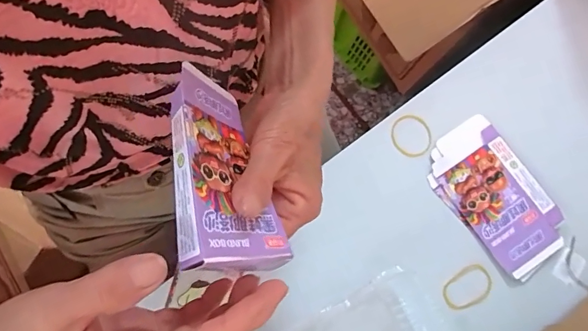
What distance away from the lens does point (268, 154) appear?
0.260m

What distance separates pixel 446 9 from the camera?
0.554 meters

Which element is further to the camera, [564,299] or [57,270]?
[57,270]

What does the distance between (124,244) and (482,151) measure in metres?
0.406

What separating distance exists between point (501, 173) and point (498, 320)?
0.143 metres

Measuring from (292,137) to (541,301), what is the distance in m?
0.327

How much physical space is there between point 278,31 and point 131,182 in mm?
182

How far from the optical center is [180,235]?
21.2cm

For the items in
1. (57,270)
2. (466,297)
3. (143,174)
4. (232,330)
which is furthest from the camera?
(57,270)

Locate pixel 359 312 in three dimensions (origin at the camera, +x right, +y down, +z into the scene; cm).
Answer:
(6.1, 13.9, 40.9)

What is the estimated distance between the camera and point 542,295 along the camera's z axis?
42.7 cm

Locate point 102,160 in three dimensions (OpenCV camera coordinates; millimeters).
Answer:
(-147, -4, 311)

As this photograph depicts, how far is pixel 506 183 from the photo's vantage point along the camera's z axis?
43.5 cm

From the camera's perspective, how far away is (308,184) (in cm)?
27.4

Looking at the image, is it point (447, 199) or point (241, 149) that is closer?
point (241, 149)

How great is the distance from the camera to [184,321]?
25.3 centimetres

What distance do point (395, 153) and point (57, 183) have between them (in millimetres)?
320

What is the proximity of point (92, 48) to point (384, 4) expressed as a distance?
455 millimetres

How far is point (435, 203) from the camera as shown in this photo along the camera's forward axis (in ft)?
1.413

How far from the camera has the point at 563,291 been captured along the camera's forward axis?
0.430m

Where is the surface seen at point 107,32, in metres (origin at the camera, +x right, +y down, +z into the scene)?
(-0.111, -0.079, 0.238)

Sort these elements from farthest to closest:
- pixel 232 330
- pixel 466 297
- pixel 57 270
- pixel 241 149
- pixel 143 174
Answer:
pixel 57 270
pixel 466 297
pixel 143 174
pixel 241 149
pixel 232 330
